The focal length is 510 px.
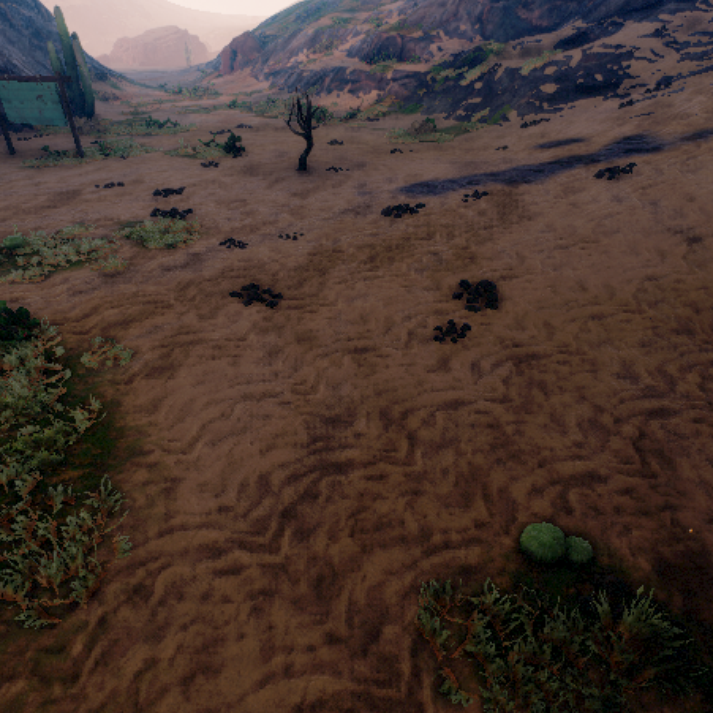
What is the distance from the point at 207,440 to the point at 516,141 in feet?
44.2

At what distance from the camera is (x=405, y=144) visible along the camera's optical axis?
17408mm

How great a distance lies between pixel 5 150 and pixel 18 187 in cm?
582

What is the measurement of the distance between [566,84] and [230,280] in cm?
1556

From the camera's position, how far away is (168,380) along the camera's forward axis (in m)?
5.39

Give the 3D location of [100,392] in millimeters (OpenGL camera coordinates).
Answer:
(-2673, -396, -5170)

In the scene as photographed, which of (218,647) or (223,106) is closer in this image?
(218,647)

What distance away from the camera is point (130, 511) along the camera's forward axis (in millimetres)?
3831

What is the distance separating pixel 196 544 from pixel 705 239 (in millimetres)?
8381

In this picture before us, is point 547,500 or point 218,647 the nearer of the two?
point 218,647

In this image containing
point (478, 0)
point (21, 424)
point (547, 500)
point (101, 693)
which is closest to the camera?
point (101, 693)

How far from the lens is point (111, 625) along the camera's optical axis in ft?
9.94

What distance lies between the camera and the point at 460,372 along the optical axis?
18.3 ft

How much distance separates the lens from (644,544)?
3596mm

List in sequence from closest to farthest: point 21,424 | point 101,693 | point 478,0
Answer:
point 101,693
point 21,424
point 478,0

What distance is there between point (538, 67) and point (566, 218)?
1326 centimetres

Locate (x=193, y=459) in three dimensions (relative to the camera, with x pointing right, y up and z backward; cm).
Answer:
(-144, -92, -435)

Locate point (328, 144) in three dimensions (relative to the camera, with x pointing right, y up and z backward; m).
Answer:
(-1.00, 7.06, -17.75)

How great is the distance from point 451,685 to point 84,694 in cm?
207

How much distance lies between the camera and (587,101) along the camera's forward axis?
16498 mm

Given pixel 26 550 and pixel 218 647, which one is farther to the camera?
pixel 26 550

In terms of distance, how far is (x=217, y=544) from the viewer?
356cm

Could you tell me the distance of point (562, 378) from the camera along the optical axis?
5.46 m
